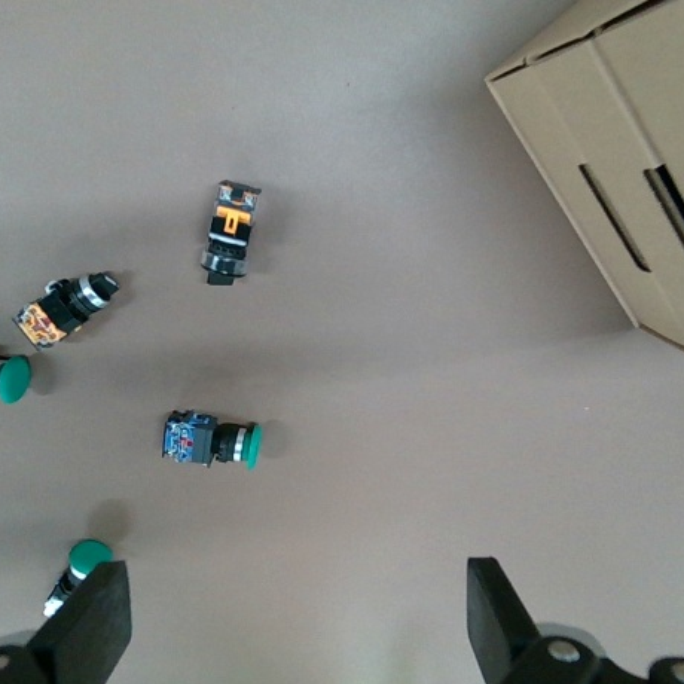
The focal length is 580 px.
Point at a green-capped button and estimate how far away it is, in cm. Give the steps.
Location: (14, 375)
Edges: (5, 402), (21, 356)
Size in pixels = √((21 − 5)² + (402 − 356)²) = 49 px
Actual size ≈ 3.9 cm
Depth = focal length × actual size / size in pixels = 580 × 3.9 / 49 = 46.2 cm
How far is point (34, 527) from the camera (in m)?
0.527
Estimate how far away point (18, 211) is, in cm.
43.6
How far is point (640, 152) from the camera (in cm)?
28.9
